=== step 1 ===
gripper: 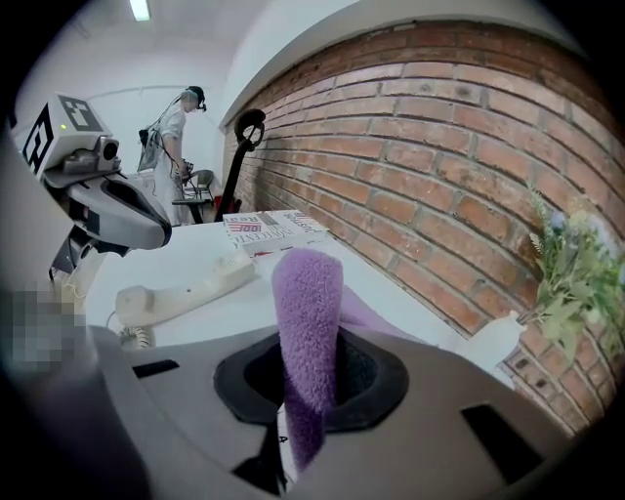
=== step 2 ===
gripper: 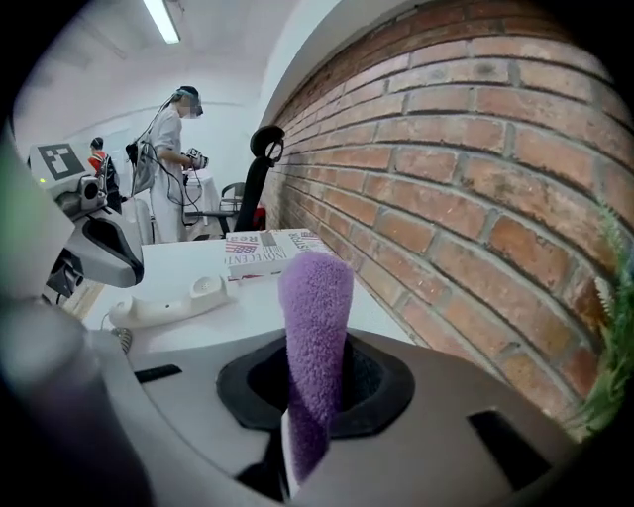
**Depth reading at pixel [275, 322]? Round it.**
22 cm

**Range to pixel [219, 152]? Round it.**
215 cm

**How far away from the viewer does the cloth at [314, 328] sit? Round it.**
6 cm

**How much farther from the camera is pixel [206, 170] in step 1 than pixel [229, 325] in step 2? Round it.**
191 cm

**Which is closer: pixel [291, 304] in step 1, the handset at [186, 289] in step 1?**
pixel [291, 304] in step 1

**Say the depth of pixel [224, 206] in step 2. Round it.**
257 cm

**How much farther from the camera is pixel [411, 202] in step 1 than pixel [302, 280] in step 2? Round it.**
20 cm

